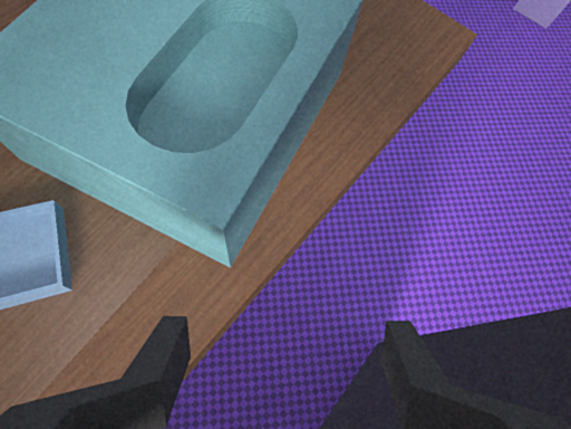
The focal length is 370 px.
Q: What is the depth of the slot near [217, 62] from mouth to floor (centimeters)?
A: 1.8
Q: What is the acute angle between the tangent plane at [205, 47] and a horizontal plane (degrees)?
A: 0
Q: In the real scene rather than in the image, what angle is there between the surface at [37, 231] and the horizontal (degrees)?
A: 0
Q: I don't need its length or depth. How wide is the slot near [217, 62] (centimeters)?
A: 4.9
